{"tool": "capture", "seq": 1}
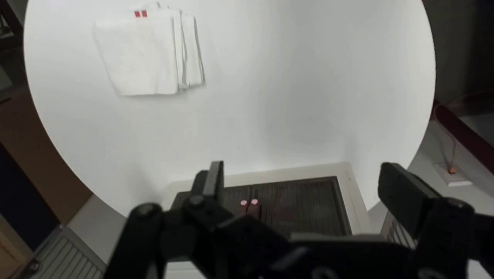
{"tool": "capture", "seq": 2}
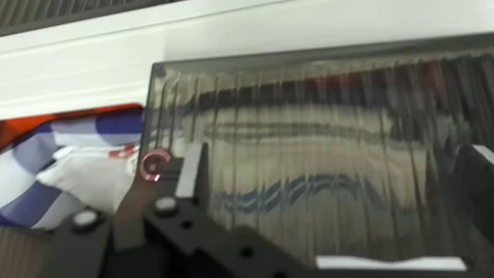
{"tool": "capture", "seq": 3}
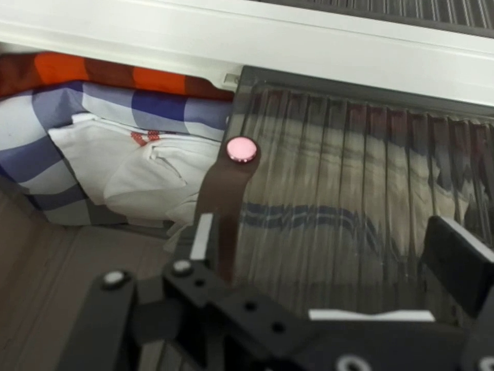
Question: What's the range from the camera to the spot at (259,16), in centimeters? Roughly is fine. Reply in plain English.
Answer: Somewhere near 25 centimetres.

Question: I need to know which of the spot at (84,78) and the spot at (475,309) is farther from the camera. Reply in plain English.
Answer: That would be the spot at (84,78).

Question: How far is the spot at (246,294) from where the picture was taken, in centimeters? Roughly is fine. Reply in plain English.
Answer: The depth is 10 centimetres.

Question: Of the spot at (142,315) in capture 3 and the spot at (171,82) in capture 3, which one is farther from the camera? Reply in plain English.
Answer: The spot at (171,82) in capture 3 is further away.

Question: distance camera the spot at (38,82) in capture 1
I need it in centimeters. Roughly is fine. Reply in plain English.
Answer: 61 centimetres, roughly.

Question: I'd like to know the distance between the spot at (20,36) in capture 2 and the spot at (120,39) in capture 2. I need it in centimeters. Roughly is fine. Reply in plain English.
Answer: Best guess: 9 centimetres.

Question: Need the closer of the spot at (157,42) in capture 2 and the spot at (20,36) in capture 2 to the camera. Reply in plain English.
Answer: That's the spot at (157,42) in capture 2.

